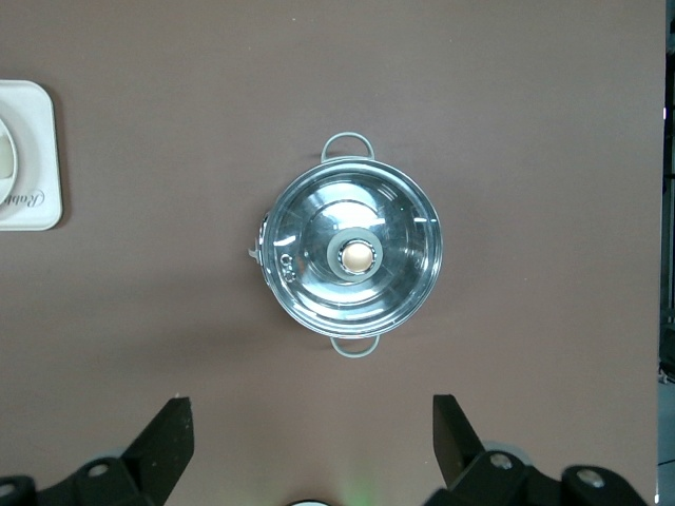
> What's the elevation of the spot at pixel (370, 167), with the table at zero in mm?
It's 116mm up.
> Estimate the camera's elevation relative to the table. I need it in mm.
The camera is at 666mm.
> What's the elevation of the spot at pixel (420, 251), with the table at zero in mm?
It's 93mm up.
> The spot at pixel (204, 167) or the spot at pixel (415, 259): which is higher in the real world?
It's the spot at pixel (415, 259).
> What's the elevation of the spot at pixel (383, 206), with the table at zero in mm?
Its height is 74mm.
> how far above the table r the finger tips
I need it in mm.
The tips are 512mm up.
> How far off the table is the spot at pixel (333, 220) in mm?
Its height is 84mm.
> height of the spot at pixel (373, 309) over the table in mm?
Its height is 93mm.
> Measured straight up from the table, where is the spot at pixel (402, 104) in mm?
Its height is 0mm.
